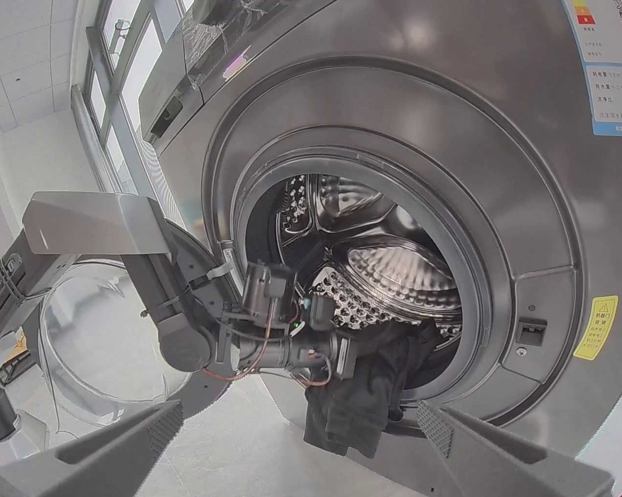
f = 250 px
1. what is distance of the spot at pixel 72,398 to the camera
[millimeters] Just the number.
298
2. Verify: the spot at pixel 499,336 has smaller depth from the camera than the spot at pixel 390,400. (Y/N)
Y
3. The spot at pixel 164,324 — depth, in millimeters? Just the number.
217
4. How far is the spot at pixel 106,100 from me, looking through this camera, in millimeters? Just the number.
1975
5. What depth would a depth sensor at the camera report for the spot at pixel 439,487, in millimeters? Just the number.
294
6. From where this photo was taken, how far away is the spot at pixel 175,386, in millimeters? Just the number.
377
